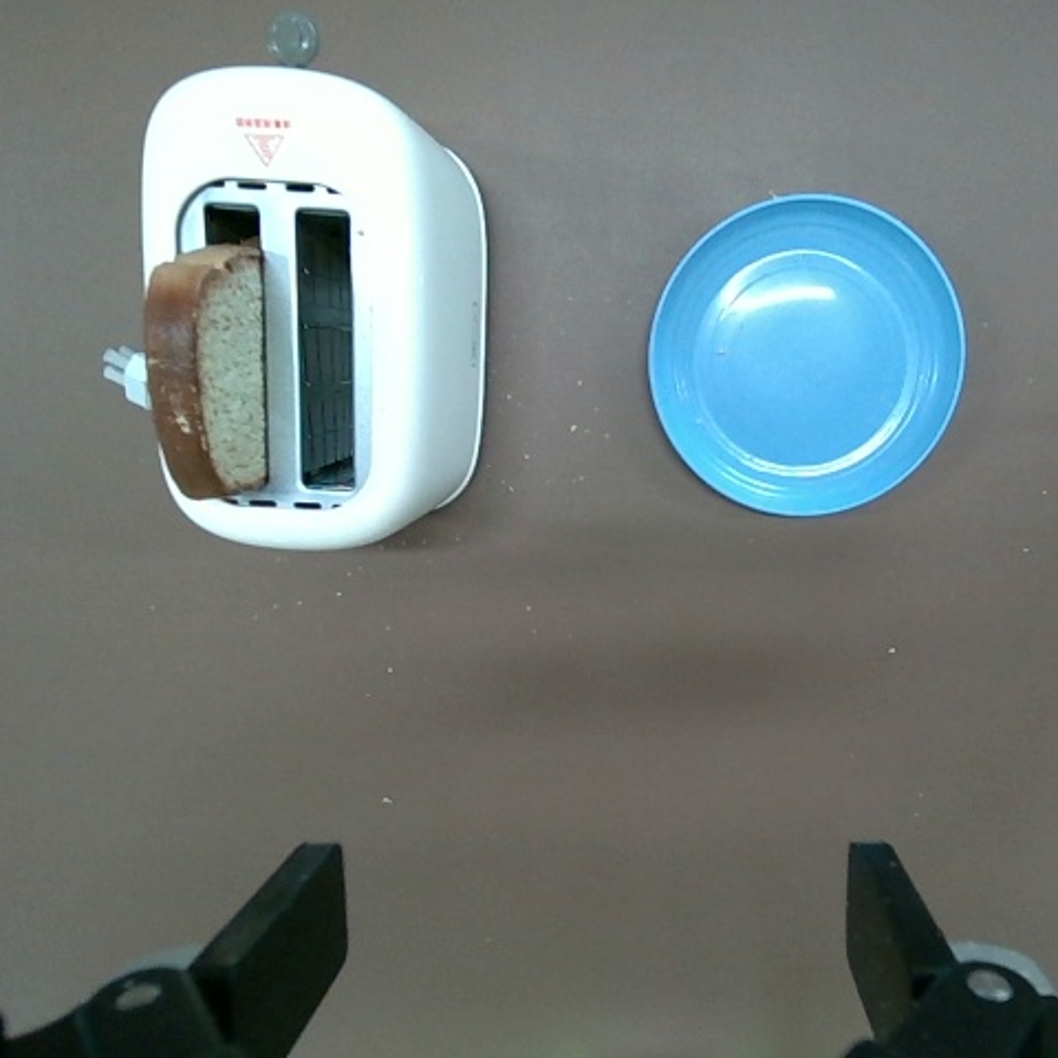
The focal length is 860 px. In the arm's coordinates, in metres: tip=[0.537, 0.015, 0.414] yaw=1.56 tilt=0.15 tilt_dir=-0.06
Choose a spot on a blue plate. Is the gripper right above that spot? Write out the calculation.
Blue plate: pixel (810, 325)
Where the gripper would land: (641, 485)
Error right in the picture ≈ 0.110 m
Error up in the picture ≈ 0.102 m
Picture right, in the arm's axes = (cos(yaw), sin(yaw)) = (cos(1.56), sin(1.56)) = (0.011, 1.000)
Picture up, in the arm's axes = (-sin(yaw), cos(yaw)) = (-1.000, 0.011)
Move = error right × picture right + error up × picture up = 0.110 × (0.011, 1.000) + 0.102 × (-1.000, 0.011) = (-0.101, 0.111) m
Target = tip + move = (0.537, 0.015) + (-0.101, 0.111) = (0.436, 0.126) m
Length of the move = √((-0.101)² + 0.111²) = 0.150 m
Lined up (within 0.02 m)? 0.150 ≥ 0.02, so no
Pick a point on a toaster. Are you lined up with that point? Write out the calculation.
Toaster: pixel (285, 159)
Where the gripper would land: (641, 485)
Error right in the picture ≈ -0.152 m
Error up in the picture ≈ 0.176 m
Picture right, in the arm's axes = (cos(yaw), sin(yaw)) = (cos(1.56), sin(1.56)) = (0.011, 1.000)
Picture up, in the arm's axes = (-sin(yaw), cos(yaw)) = (-1.000, 0.011)
Move = error right × picture right + error up × picture up = -0.152 × (0.011, 1.000) + 0.176 × (-1.000, 0.011) = (-0.178, -0.150) m
Target = tip + move = (0.537, 0.015) + (-0.178, -0.150) = (0.359, -0.135) m
Length of the move = √((-0.178)² + (-0.150)²) = 0.233 m
Lined up (within 0.02 m)? 0.233 ≥ 0.02, so no
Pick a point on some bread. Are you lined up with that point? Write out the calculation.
Bread: pixel (201, 296)
Where the gripper would land: (641, 485)
Error right in the picture ≈ -0.165 m
Error up in the picture ≈ 0.116 m
Picture right, in the arm's axes = (cos(yaw), sin(yaw)) = (cos(1.56), sin(1.56)) = (0.011, 1.000)
Picture up, in the arm's axes = (-sin(yaw), cos(yaw)) = (-1.000, 0.011)
Move = error right × picture right + error up × picture up = -0.165 × (0.011, 1.000) + 0.116 × (-1.000, 0.011) = (-0.118, -0.164) m
Target = tip + move = (0.537, 0.015) + (-0.118, -0.164) = (0.419, -0.149) m
Length of the move = √((-0.118)² + (-0.164)²) = 0.202 m
Lined up (within 0.02 m)? 0.202 ≥ 0.02, so no
